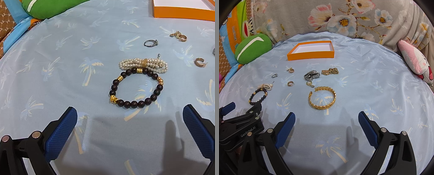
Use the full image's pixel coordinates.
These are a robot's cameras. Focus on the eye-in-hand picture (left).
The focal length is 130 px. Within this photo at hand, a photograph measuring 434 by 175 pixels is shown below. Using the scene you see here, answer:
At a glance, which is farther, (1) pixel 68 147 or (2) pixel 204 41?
(2) pixel 204 41

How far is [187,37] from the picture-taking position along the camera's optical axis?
199 millimetres

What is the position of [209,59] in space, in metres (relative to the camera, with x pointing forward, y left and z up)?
(0.154, -0.161, 0.040)

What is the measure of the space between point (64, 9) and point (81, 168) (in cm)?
55.6

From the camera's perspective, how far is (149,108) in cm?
14.0

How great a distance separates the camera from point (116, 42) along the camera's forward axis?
23.2 cm

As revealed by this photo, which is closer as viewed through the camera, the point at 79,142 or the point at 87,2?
the point at 79,142

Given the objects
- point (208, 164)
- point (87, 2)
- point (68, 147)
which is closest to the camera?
point (208, 164)

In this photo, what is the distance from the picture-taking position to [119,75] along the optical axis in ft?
0.592

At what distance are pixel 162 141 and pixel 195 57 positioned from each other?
0.141 meters

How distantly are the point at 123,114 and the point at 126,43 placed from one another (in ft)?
0.449

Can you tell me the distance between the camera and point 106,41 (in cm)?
23.9

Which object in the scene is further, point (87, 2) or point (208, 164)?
point (87, 2)

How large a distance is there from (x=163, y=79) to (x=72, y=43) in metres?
0.206

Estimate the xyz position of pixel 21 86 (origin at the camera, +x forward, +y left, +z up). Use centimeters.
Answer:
(21.9, 17.4, -0.5)

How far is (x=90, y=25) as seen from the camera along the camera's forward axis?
304mm

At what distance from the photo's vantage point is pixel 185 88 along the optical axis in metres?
0.140

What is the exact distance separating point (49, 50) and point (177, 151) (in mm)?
306

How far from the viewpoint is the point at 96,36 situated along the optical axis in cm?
26.3

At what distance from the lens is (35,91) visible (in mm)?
200

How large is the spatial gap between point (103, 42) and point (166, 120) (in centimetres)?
18.5

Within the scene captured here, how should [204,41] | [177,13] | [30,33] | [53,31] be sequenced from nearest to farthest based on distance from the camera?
1. [204,41]
2. [177,13]
3. [53,31]
4. [30,33]

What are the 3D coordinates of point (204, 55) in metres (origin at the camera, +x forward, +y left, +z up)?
(0.162, -0.158, 0.049)
